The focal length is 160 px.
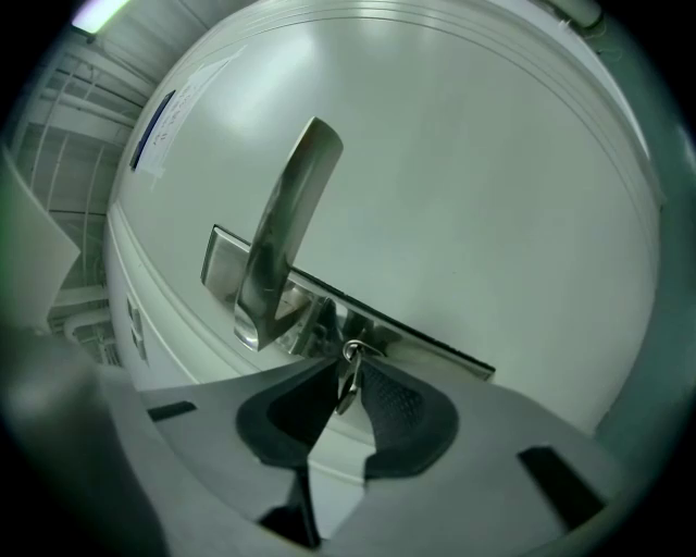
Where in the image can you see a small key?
[348,382]

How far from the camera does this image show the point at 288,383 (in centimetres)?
6.5

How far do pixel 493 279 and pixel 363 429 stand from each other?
0.20 m

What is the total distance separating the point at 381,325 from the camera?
4.74 inches

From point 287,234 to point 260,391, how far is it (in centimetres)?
6.9

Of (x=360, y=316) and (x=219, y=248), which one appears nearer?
(x=360, y=316)

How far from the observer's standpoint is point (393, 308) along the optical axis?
0.411ft

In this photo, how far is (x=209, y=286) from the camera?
15.1 cm

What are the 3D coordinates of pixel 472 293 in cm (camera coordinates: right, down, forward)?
(9.9, 1.4, 11.4)

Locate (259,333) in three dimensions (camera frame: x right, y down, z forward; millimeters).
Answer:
(-50, 32, 83)

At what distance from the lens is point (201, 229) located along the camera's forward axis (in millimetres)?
157

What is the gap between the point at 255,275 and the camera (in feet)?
0.23

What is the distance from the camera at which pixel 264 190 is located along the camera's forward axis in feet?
0.45

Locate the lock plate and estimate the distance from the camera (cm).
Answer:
(434,351), 11.7 cm

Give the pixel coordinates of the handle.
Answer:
[285,233]

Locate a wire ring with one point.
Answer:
(355,351)

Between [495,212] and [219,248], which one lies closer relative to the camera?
[495,212]

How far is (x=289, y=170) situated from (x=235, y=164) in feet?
0.50

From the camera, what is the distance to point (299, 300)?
0.12 meters

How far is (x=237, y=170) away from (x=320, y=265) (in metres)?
0.15
